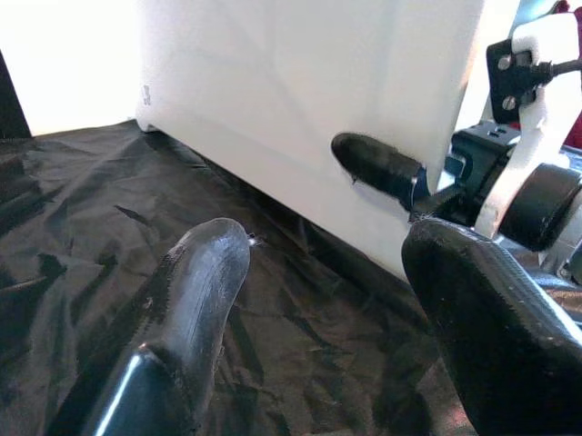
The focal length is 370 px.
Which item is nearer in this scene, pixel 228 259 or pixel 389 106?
pixel 228 259

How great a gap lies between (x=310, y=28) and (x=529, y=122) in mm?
168

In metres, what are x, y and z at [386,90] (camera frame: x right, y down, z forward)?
(0.059, -0.087, 0.247)

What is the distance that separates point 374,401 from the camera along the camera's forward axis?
0.201 metres

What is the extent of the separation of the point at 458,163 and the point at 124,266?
0.851 feet

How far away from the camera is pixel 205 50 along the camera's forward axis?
1.214 feet

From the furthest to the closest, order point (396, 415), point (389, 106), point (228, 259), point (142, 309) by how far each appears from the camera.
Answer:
point (389, 106)
point (396, 415)
point (228, 259)
point (142, 309)

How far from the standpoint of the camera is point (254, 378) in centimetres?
21.5

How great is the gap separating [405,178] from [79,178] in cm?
36.5

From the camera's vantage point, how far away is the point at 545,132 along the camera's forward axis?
0.185 metres

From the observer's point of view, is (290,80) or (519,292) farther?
(290,80)

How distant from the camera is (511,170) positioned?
0.197 metres

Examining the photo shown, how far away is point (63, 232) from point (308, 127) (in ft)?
0.780

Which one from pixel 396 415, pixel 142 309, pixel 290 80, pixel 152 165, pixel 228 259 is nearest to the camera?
pixel 142 309

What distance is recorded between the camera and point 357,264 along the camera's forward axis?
29.9 centimetres

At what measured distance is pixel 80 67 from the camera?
1.677 feet

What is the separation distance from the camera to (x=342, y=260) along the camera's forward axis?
307 millimetres

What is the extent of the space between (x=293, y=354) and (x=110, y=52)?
1.661ft

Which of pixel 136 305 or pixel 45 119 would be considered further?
pixel 45 119

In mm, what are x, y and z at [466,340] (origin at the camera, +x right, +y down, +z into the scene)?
(33, 24, 72)

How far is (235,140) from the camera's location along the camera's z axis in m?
0.382

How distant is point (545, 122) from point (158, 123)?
439 millimetres

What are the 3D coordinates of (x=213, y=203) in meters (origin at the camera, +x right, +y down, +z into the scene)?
(-0.089, -0.017, 0.390)
